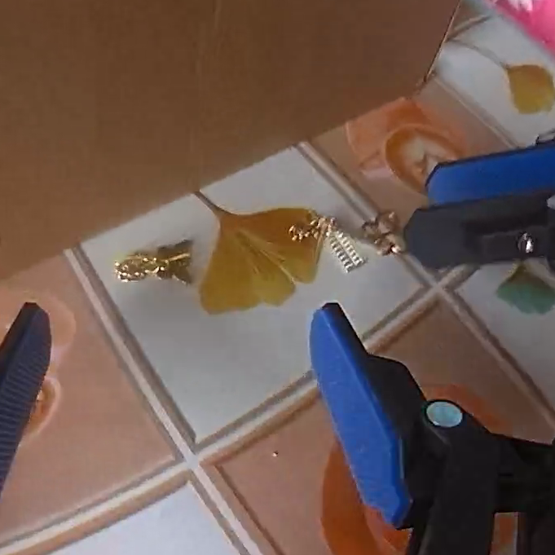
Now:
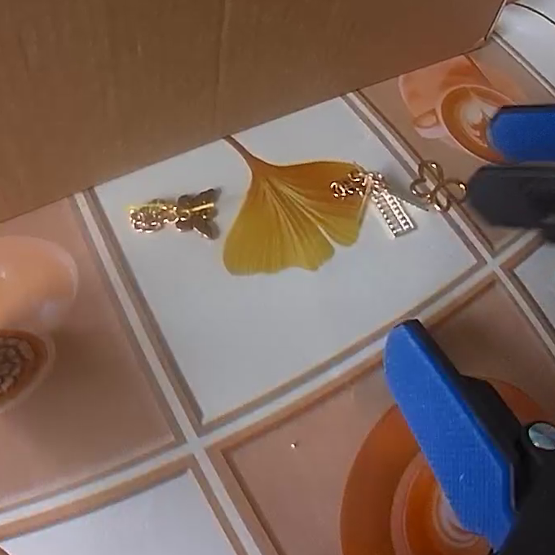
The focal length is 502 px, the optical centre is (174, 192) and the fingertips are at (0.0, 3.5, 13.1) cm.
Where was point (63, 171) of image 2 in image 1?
[55, 232]
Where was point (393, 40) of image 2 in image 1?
[339, 94]
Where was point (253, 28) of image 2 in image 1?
[219, 98]
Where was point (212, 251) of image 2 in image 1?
[190, 294]
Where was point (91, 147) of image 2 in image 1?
[80, 210]
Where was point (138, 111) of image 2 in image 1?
[121, 176]
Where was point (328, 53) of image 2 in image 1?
[284, 111]
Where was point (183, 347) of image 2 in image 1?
[173, 378]
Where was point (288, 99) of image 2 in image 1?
[248, 154]
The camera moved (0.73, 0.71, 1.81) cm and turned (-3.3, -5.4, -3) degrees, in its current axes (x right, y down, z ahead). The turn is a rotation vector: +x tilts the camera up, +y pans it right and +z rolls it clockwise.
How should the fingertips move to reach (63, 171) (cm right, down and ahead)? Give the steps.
In image 1: (55, 232)
Lens distortion: small
With the camera's turn undone = (55, 232) rotated by (3.3, 5.4, 3) degrees = (103, 198)
Disparity in x = 103 - 63 = 40 px
Pixels from centre = 103 - 174 = -71 px
Depth = (focal length * move right - pixels from centre * move ahead) / disparity = (502 * 0.73 - (-71) * 1.81) / 40 = (366.46 - (-128.51)) / 40 = 494.97 / 40 = 12.4 cm
Right of the camera = (x - centre x) * depth / focal length = (63 - 174) * 12.4 / 502 = -2.7 cm
Down from the camera = (y - centre y) * depth / focal length = (171 - 192) * 12.4 / 502 = -0.5 cm
Offset = (right, down, depth) - fingertips = (-2.7, -0.5, 12.4) - (0.0, 3.5, 13.1) = (-2.7, -4.0, -0.7) cm
If I closed now, would that point be between the fingertips? no
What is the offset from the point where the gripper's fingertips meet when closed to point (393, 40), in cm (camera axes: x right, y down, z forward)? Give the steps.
In image 1: (339, 94)
Lens distortion: too large to triangulate
Estimated depth ~ 14.6 cm
Right of the camera ~ 7.1 cm
Down from the camera ~ -4.9 cm
Offset = (right, down, depth) - fingertips = (7.1, -4.9, 14.6) - (0.0, 3.5, 13.1) = (7.1, -8.4, 1.5) cm
If I closed now, would that point be between the fingertips? no
